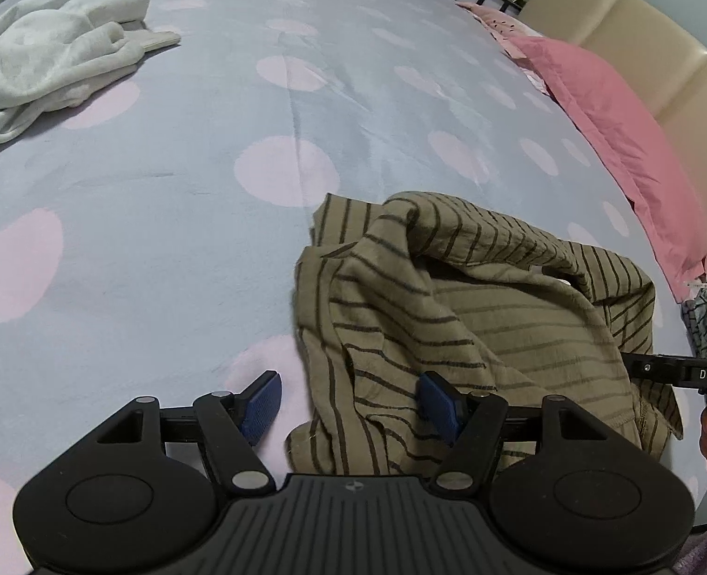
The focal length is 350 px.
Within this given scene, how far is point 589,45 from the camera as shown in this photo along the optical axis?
826 mm

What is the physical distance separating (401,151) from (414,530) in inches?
10.83

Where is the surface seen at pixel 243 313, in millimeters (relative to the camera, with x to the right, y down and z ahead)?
(-53, 12, 161)

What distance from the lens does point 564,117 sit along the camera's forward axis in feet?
1.93

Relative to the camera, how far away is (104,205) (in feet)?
0.52

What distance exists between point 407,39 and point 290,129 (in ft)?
1.27

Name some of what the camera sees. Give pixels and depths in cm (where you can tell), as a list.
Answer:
- white fleecy garment (50, 65)
- olive-brown striped garment (468, 321)
- beige headboard (655, 55)
- pink pillow (622, 139): 52.9 cm

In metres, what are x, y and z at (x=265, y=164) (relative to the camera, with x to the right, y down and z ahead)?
(-0.058, -0.080, 0.212)

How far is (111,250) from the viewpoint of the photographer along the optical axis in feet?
0.49

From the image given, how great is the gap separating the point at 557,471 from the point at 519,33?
116.8 cm

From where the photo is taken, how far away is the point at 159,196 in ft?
0.57

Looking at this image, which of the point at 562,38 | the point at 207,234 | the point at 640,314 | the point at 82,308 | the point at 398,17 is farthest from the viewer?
the point at 562,38

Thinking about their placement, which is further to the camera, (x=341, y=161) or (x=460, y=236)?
(x=341, y=161)

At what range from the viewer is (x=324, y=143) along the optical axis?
243 mm

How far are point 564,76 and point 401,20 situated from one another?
1.388ft

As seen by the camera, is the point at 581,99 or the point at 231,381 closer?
the point at 231,381

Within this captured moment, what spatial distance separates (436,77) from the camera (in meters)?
0.40

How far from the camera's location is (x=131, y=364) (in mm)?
131
